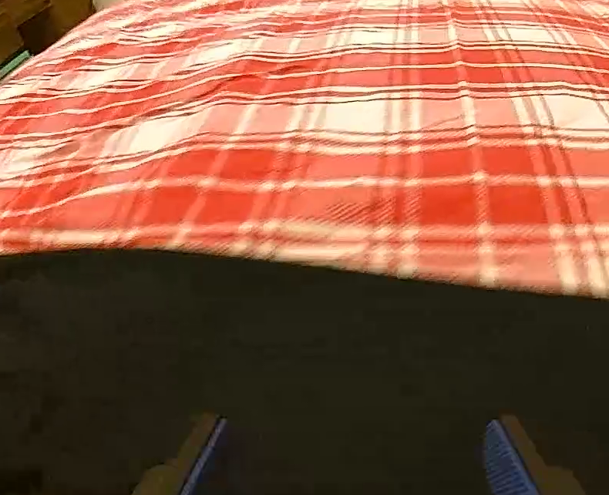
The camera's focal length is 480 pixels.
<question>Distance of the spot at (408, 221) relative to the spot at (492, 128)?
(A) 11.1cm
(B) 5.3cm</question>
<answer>A</answer>
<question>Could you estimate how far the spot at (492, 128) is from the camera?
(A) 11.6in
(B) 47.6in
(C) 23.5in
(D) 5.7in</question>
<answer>A</answer>
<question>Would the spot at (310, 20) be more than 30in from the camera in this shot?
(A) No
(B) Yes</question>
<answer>A</answer>
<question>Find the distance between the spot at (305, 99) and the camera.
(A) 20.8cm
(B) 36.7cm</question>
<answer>B</answer>
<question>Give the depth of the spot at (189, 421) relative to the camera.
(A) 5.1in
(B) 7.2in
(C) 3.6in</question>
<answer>B</answer>
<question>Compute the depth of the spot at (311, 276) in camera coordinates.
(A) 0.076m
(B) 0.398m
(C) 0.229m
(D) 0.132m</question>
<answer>C</answer>
